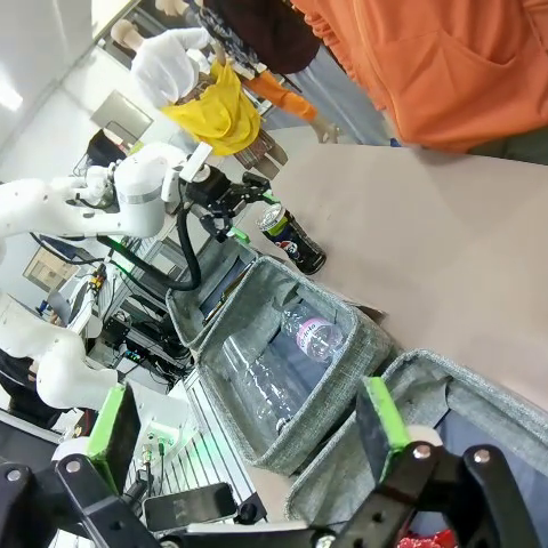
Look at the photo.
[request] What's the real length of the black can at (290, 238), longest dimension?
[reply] about 14.1cm
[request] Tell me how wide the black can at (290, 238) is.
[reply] about 4.9cm
